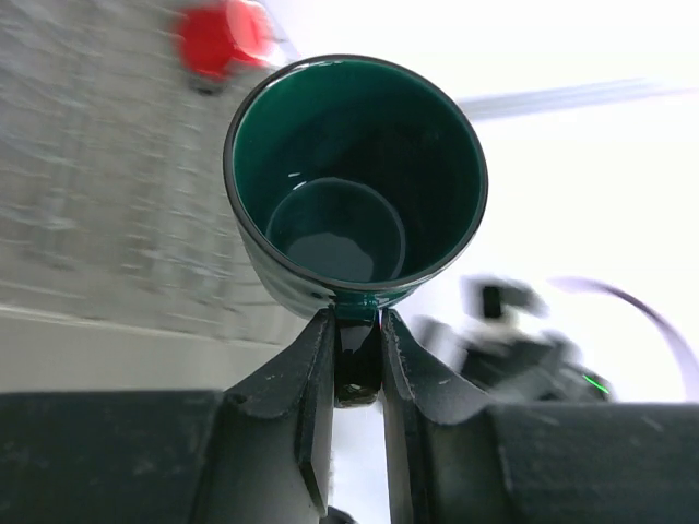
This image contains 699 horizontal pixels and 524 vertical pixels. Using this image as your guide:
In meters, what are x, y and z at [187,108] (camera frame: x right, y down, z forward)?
(-0.211, -0.194, 0.533)

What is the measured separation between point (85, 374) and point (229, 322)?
22.3 cm

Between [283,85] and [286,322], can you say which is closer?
[283,85]

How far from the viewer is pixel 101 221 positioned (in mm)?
411

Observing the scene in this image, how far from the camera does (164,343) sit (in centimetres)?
48.6

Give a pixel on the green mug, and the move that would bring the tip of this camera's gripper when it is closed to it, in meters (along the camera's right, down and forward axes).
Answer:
(355, 180), offset (-0.001, -0.054, 0.031)

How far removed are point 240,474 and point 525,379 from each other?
326 mm

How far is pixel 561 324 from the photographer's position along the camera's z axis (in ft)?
2.62

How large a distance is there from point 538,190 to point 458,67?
0.29 m

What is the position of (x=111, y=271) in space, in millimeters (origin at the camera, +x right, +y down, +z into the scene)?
(-241, 9, 420)

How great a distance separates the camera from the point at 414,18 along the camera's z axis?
0.66 metres

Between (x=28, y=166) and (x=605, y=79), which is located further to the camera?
(x=605, y=79)

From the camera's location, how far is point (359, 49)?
73.2cm

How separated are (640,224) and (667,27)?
12.69 inches

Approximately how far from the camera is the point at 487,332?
0.40 metres

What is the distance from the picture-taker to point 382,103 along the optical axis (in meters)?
0.15

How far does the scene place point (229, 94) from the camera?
61.9cm

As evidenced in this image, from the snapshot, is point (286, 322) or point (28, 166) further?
point (286, 322)
